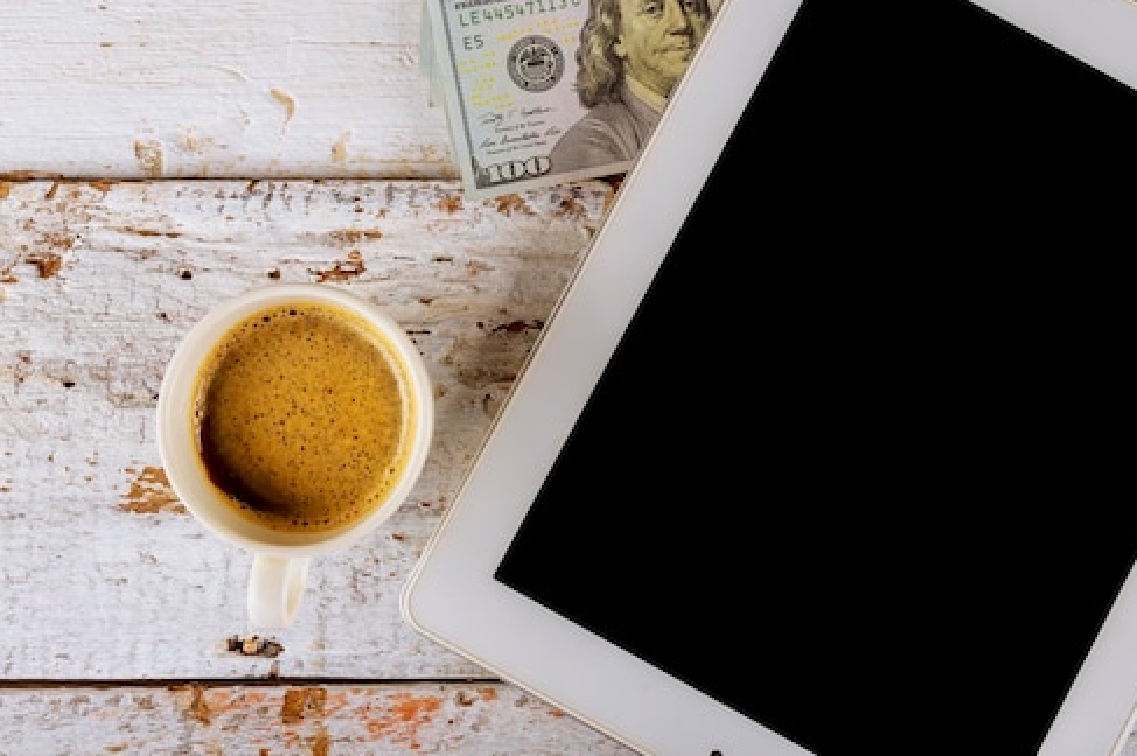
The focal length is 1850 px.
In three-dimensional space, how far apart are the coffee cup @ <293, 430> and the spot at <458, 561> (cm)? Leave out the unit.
6.0

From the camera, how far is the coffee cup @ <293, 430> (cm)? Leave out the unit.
48.0

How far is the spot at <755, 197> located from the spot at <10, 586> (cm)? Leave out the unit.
23.4

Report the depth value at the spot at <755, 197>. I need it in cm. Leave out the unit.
44.5

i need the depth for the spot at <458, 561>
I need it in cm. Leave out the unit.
45.3

